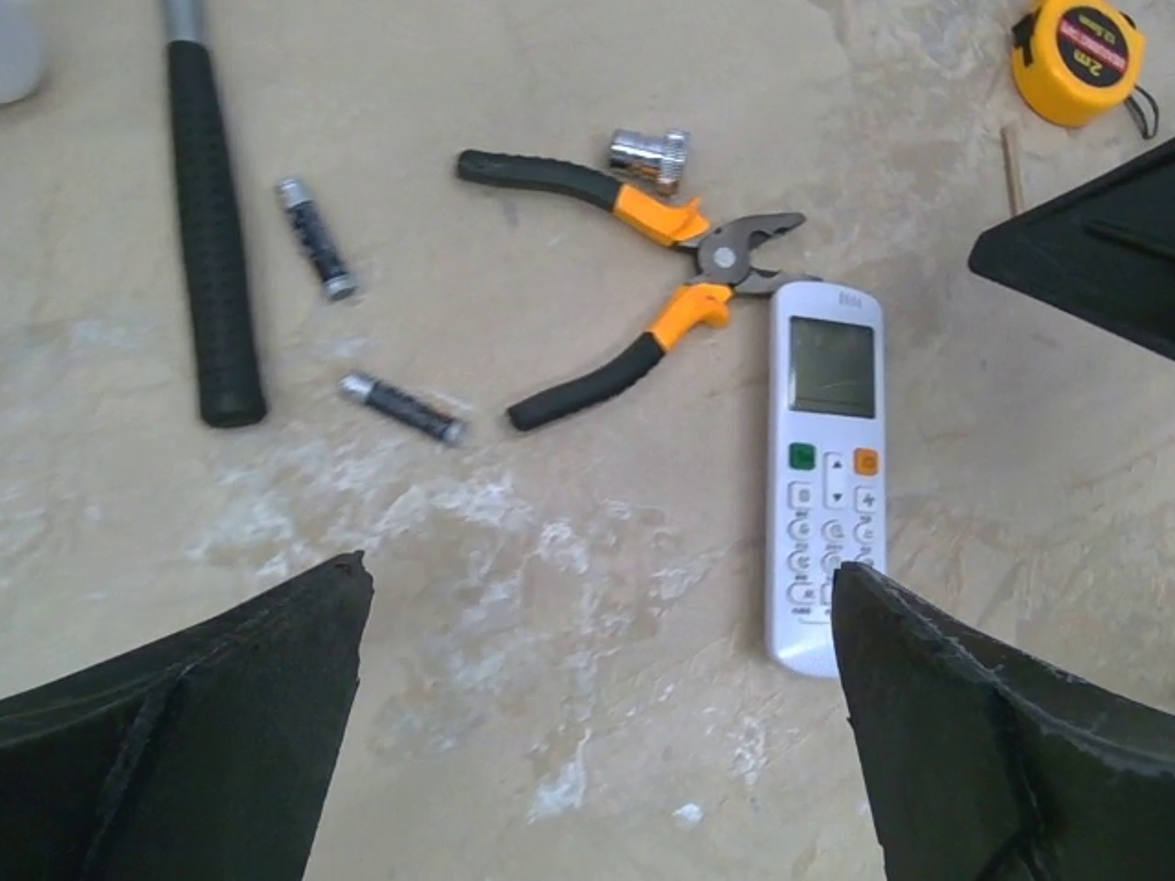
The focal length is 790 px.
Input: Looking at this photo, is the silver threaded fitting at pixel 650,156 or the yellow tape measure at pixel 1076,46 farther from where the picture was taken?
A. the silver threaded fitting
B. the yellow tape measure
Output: B
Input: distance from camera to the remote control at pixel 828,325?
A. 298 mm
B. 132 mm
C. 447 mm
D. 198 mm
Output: A
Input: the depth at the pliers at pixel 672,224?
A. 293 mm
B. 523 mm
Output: A
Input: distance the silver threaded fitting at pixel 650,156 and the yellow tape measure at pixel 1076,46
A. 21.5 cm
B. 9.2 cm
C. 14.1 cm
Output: A
